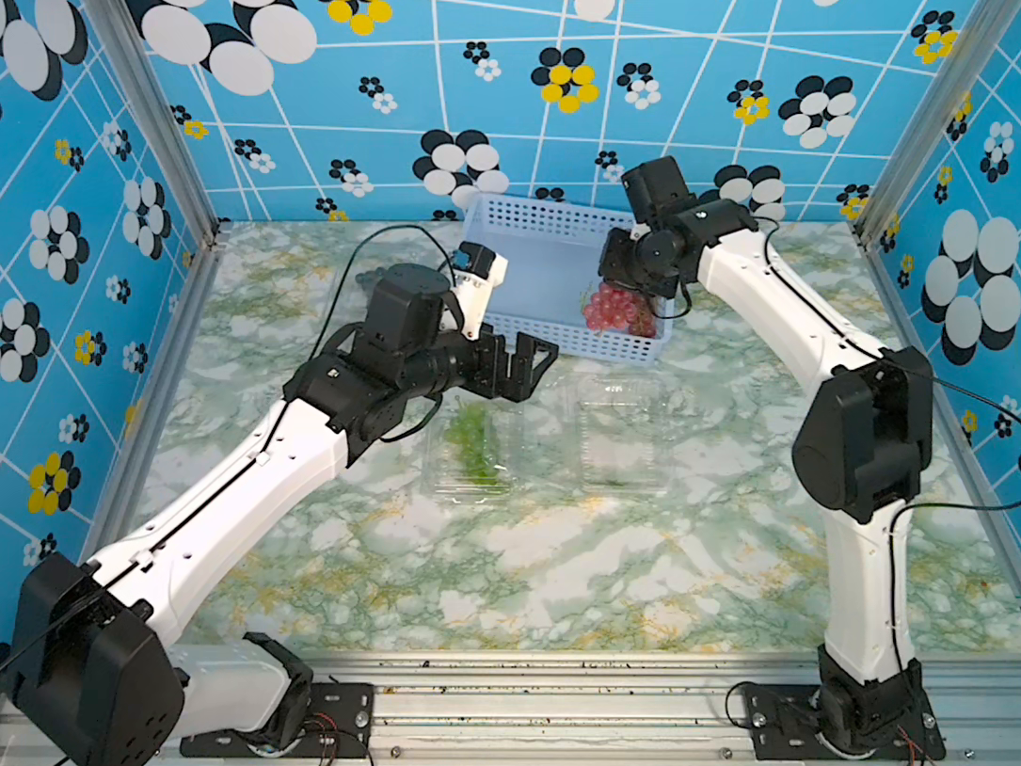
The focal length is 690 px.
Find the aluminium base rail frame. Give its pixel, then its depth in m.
(453, 740), 0.744 m
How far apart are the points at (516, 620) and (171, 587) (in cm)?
50.2
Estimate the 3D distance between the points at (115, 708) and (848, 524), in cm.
54.4
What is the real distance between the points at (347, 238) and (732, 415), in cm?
69.1
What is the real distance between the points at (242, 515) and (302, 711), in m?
0.340
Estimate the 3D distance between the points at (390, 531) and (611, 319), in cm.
39.9
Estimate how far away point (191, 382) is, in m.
1.038
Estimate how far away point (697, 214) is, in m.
0.694
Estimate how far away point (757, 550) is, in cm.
87.3
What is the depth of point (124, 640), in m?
0.395
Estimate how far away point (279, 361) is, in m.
1.056
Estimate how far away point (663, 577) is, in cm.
85.1
